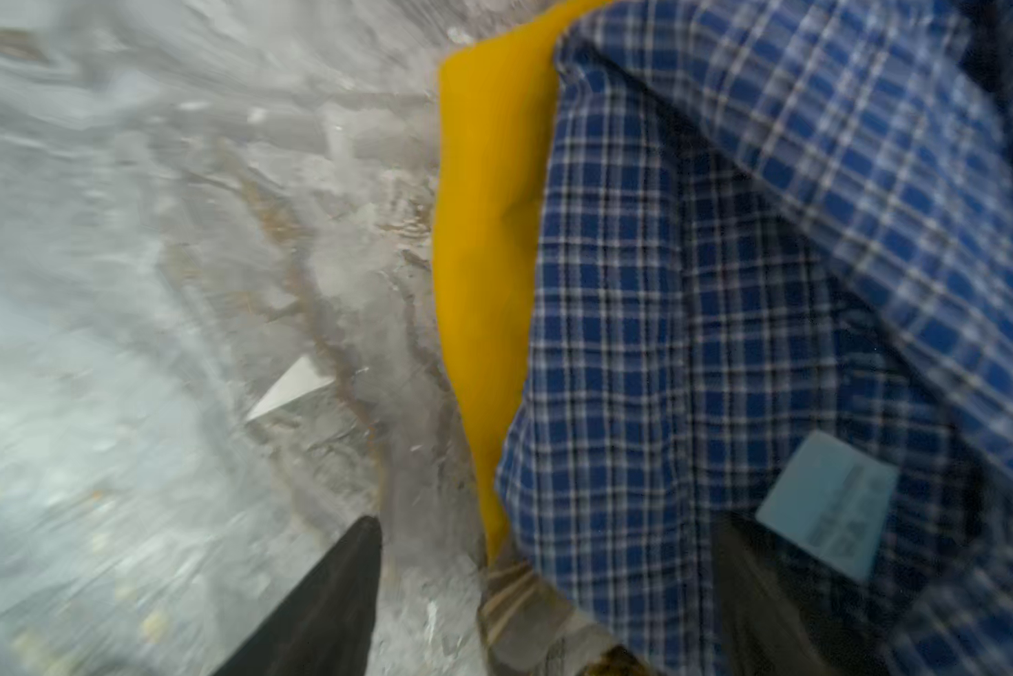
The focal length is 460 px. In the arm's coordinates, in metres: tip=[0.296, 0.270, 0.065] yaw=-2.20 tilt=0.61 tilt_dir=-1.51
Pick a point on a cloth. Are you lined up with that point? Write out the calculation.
Cloth: at (892, 209)
Going straight down, the gripper lands at: (542, 541)
Gap right in the image ~ 0.038 m
Gap up in the image ~ 0.062 m
Image right, in the arm's axes = (cos(yaw), sin(yaw)) = (cos(-2.20), sin(-2.20)) = (-0.589, -0.808)
Image up, in the arm's axes = (-sin(yaw), cos(yaw)) = (0.808, -0.589)
Move = gap right * image right + gap up * image up = 0.038 * (-0.589, -0.808) + 0.062 * (0.808, -0.589) = (0.028, -0.067) m
Target = tip + move = (0.296, 0.270) + (0.028, -0.067) = (0.324, 0.203) m
Length of the move = sqrt(0.028**2 + (-0.067)**2) = 0.073 m
Lined up (within 0.02 m)? 0.073 >= 0.02, so no
